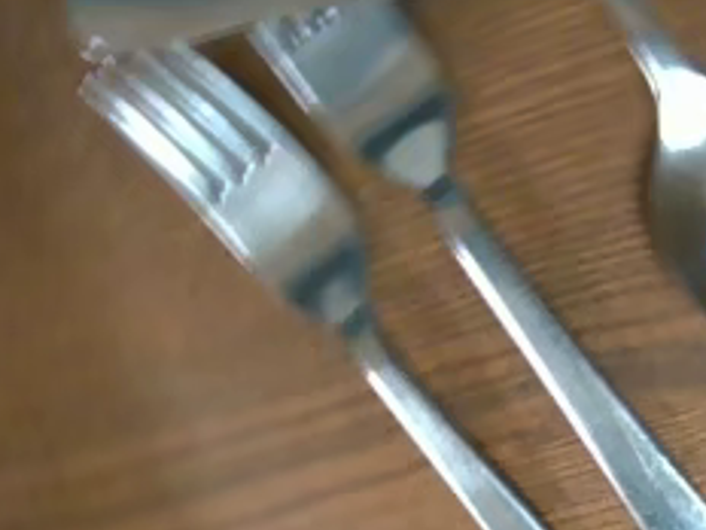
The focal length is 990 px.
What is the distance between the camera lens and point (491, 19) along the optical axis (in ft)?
0.649

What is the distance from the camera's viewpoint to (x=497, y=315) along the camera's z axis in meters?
0.207

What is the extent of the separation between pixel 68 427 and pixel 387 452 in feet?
0.258

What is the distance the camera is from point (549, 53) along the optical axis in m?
0.195

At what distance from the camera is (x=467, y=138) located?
0.666ft

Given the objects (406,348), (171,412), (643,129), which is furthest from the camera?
(171,412)

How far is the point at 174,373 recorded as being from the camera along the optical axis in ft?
0.762

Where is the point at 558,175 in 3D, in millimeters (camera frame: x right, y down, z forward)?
(42, -18, 198)

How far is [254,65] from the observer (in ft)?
0.704

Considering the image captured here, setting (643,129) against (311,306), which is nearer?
(643,129)

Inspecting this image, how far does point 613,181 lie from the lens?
19.5 centimetres

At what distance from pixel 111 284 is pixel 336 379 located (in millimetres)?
56

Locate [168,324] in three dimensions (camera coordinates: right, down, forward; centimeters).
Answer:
(-4.0, 1.4, 23.1)

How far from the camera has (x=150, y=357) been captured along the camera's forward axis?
23.4 cm

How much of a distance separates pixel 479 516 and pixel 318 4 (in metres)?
0.114

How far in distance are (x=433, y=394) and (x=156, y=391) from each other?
66 millimetres

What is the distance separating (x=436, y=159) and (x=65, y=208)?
0.282 feet

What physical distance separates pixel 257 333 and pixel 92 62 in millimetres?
67

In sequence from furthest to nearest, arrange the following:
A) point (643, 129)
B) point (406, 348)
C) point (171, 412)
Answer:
point (171, 412) > point (406, 348) > point (643, 129)

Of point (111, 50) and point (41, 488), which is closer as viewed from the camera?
point (111, 50)

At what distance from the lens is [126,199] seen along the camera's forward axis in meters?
0.229

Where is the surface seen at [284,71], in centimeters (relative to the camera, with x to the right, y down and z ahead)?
(-1.3, -3.9, 21.3)
